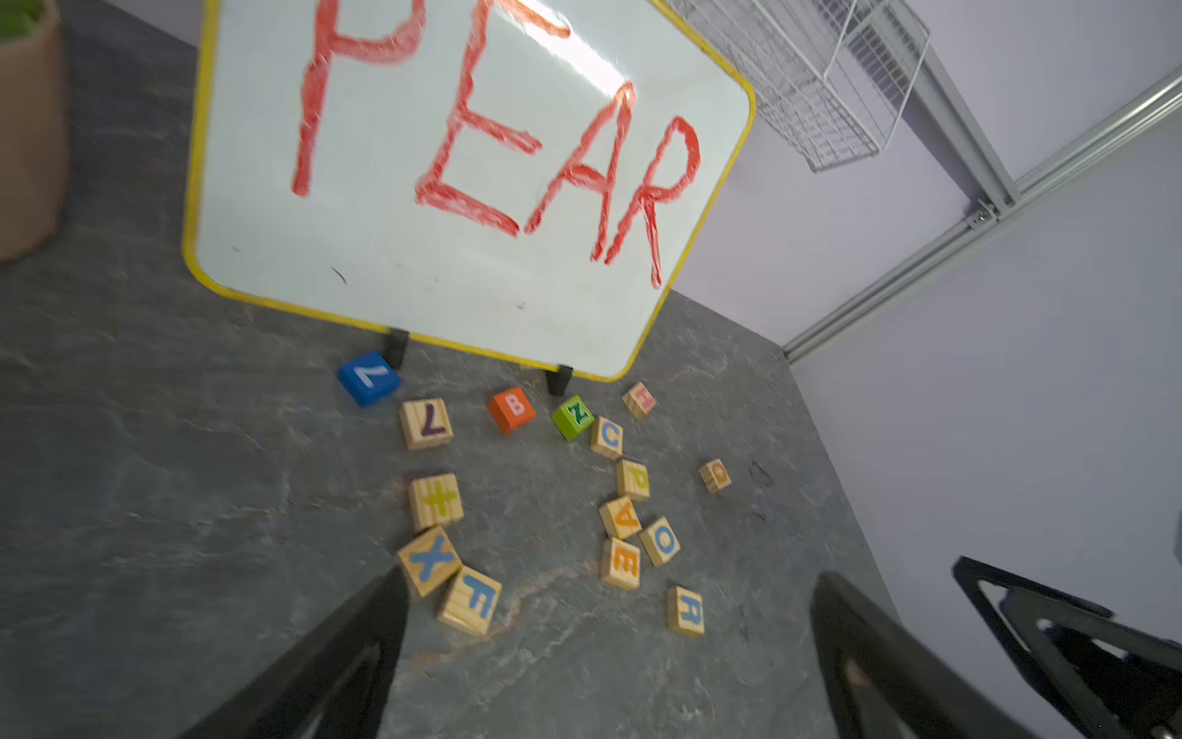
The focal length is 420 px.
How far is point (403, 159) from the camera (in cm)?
27.2
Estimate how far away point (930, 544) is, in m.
0.642
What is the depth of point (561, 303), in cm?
37.8
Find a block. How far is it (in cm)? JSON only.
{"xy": [474, 593], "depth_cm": 26.7}
